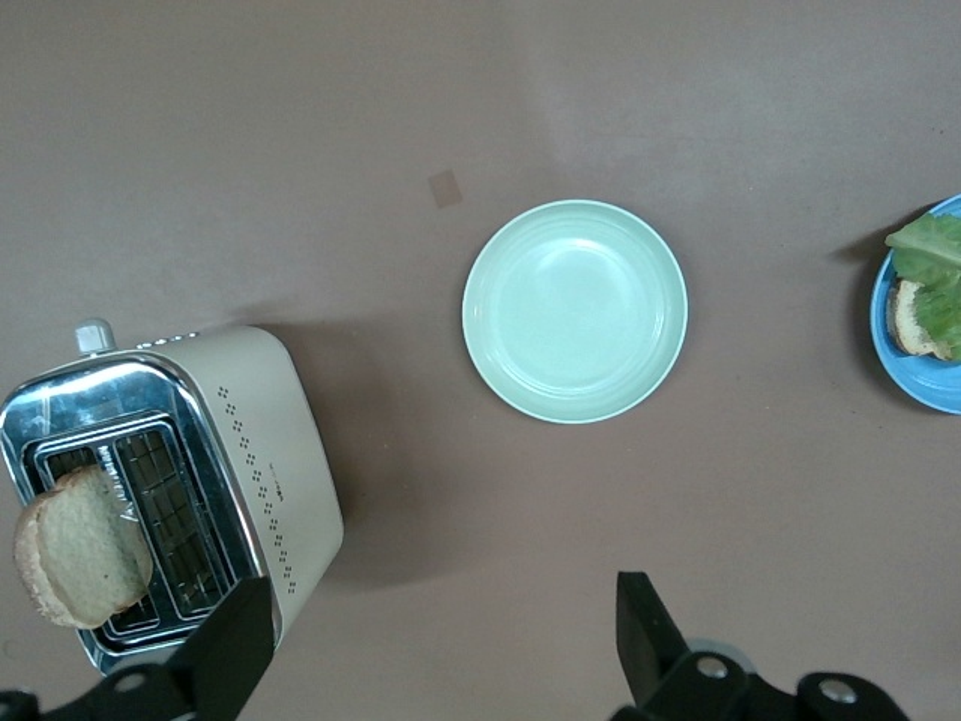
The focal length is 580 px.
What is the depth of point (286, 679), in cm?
62.7
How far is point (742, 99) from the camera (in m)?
0.501
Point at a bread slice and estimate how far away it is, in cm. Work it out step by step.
Location: (78, 549)
Edges: (42, 494), (119, 614)
Size in pixels = sqrt((119 - 42)**2 + (614 - 494)**2) = 143 px
Physical size ~ 10.0 cm
Distance = focal length * physical size / size in pixels = 580 * 10.0 / 143 = 40.6 cm
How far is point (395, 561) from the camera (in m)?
0.595
